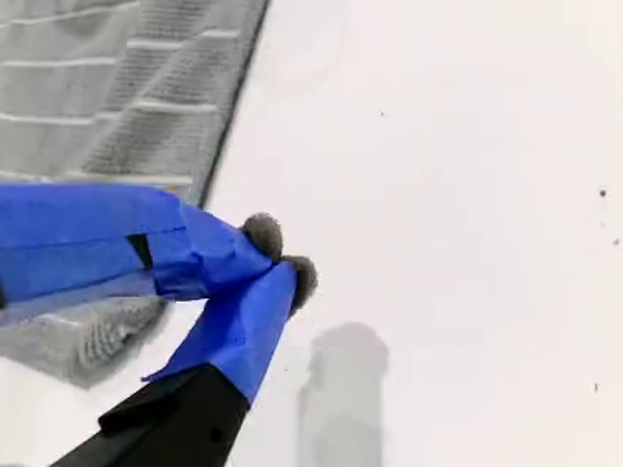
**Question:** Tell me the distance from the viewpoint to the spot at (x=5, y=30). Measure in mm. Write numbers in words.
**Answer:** Three hundred forty-four millimetres

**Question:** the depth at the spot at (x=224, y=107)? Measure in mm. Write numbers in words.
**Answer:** Two hundred twenty-three millimetres

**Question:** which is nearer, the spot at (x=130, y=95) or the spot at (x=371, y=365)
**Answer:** The spot at (x=371, y=365)

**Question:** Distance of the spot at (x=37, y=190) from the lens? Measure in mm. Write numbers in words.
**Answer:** Eighty-five millimetres

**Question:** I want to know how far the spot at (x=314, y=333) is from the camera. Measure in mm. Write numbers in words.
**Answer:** One hundred seventy-six millimetres

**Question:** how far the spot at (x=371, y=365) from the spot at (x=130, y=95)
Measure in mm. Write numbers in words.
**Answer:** One hundred forty-six millimetres

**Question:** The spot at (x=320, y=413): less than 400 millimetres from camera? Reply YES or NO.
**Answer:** YES

